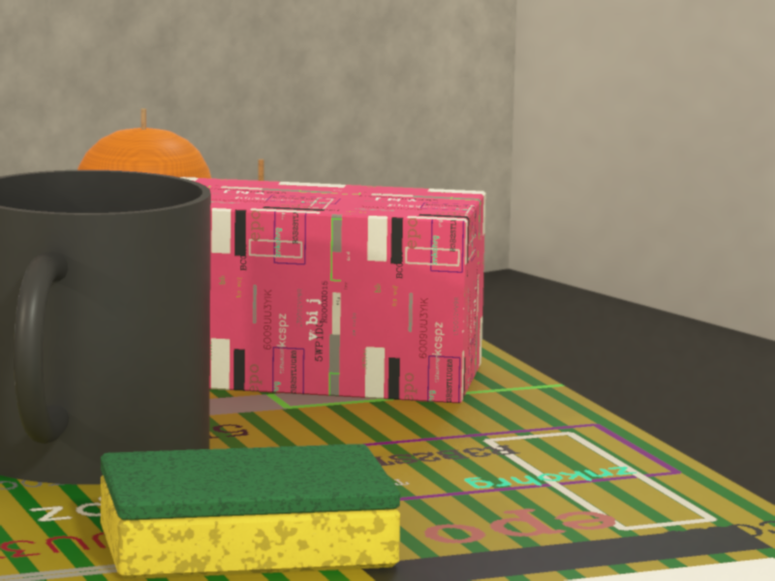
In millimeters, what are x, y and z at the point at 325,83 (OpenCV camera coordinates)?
(-110, -365, 4909)

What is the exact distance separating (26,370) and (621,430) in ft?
0.817

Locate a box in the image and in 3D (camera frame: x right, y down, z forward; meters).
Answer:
[345,290], at (-0.017, 0.000, 1.095)

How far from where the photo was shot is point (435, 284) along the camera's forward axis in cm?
108.9

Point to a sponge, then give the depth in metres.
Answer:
[248,510], 0.880 metres

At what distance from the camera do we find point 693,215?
4.848 metres

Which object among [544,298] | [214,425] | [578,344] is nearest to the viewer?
[214,425]

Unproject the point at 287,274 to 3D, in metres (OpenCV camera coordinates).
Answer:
(-0.040, -0.006, 1.097)

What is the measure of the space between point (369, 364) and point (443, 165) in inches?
158.36

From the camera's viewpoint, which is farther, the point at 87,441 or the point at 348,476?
the point at 87,441

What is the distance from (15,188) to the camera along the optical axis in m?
1.030

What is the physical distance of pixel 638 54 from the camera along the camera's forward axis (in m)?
4.908

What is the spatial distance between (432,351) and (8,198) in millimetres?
181

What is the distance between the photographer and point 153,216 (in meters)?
0.968

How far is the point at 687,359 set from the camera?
15.037 feet

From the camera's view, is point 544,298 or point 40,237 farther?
point 544,298

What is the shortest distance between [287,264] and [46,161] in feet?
11.582

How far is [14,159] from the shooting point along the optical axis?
4.542 metres

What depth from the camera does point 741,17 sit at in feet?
15.414
